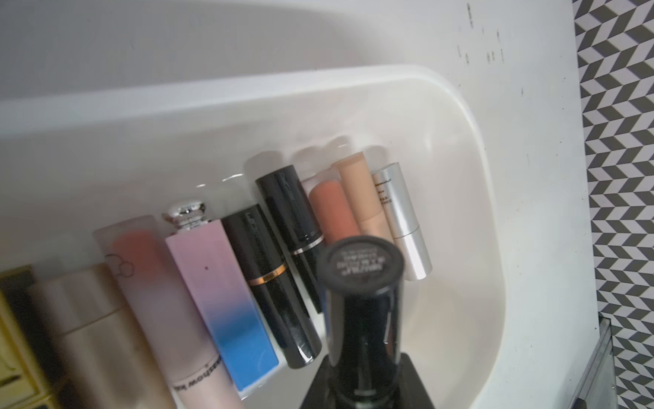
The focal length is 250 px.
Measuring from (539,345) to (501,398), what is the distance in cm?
10.8

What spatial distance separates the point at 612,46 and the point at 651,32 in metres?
0.04

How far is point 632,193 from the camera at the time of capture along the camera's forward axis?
0.39 meters

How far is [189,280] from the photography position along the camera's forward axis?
110 mm

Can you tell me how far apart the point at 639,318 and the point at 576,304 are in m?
0.20

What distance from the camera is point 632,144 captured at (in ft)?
1.23

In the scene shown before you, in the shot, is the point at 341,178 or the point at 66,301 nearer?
the point at 66,301

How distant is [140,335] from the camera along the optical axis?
4.20 inches

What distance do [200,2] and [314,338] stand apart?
0.566 feet

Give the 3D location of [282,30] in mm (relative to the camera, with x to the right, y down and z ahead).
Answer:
(-25, -96, 157)

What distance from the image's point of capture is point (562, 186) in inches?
13.72

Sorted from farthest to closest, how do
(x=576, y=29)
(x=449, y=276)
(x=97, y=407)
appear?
(x=576, y=29) > (x=449, y=276) > (x=97, y=407)

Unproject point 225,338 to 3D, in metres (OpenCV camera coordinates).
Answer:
(-0.045, 0.056, 0.114)

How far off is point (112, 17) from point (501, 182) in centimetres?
32.4

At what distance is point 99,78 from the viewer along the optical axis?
0.12 m

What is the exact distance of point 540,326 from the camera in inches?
12.01

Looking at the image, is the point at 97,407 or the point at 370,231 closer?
the point at 97,407

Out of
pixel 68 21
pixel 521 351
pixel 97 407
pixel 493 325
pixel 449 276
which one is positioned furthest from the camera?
pixel 521 351

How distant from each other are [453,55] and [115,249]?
0.922 feet

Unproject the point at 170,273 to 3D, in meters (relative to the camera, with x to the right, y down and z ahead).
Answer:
(-0.063, 0.027, 0.109)

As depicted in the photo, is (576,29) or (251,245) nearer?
(251,245)

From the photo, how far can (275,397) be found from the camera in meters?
0.14

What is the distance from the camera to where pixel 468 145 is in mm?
140
